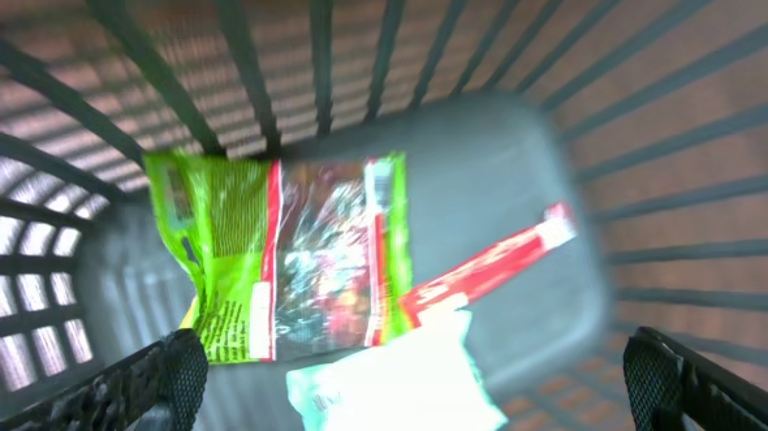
Q: Robot self-check: advance 9 cm in gripper direction; still short of the green packet at (284, 233)?
a) Yes
b) No
A: a
Q: Determine if the green packet at (284, 233) is positioned left of the end effector.
a) Yes
b) No
A: a
